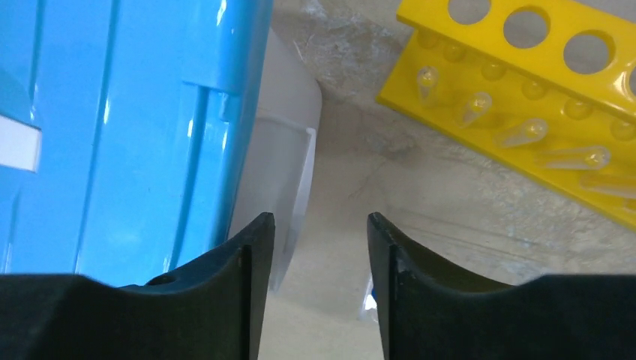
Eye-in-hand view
fingertip distance (the yellow tube rack at (508, 97)): 18cm
